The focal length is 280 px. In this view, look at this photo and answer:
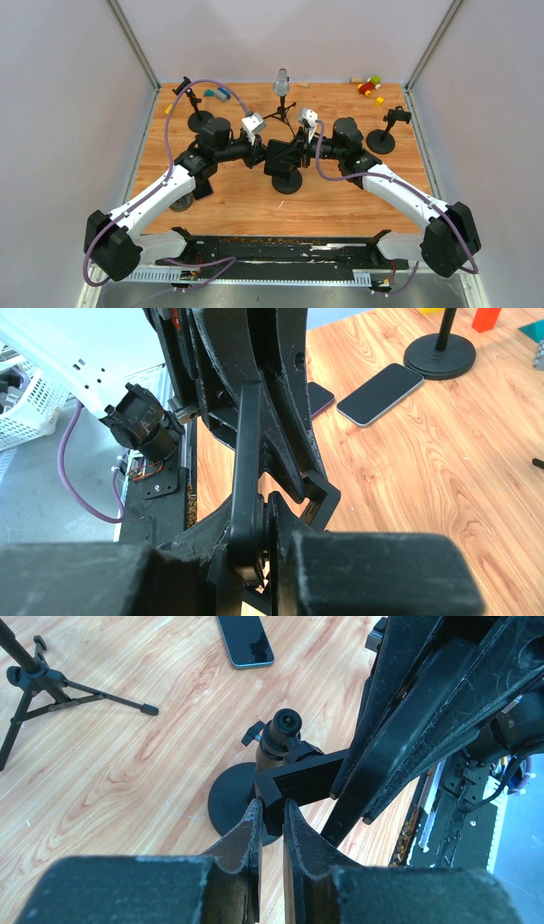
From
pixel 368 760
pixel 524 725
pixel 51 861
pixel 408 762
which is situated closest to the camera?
pixel 368 760

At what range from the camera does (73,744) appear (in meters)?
0.35

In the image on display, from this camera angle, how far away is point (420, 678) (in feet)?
0.28

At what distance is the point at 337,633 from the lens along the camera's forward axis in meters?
0.50

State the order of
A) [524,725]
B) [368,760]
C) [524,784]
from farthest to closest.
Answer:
[524,784] → [524,725] → [368,760]

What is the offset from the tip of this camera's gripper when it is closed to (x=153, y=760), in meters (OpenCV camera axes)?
(-0.161, -0.033, 0.213)

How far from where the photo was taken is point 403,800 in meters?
0.42

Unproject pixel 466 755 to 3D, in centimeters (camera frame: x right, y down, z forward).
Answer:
(31.2, -2.8, 45.4)

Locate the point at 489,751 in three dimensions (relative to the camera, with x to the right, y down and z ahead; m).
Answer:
(0.328, -0.032, 0.423)

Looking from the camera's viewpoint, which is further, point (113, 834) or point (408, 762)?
point (113, 834)

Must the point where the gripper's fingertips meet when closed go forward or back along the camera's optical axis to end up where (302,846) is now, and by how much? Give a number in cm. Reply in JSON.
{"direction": "back", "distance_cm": 6.3}

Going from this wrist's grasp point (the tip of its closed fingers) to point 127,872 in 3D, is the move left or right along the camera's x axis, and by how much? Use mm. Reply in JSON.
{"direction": "left", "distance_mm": 17}

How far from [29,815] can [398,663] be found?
1.315 ft

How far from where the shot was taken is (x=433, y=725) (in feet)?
0.32

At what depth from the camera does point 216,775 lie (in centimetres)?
37.3

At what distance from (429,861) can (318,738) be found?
0.787ft

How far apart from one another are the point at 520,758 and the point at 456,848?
15.4 centimetres

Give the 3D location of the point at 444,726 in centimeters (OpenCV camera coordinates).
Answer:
(5.9, -1.6, 9.6)

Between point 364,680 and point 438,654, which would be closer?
point 438,654

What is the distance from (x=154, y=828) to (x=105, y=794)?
0.07m

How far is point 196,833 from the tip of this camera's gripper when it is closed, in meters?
0.23

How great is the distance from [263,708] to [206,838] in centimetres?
20.5

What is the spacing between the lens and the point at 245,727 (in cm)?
40.4

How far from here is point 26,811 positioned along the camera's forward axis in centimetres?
31.5

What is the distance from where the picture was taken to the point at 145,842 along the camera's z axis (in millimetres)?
329

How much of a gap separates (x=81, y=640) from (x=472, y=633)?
488mm

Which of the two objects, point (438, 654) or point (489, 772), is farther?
point (489, 772)
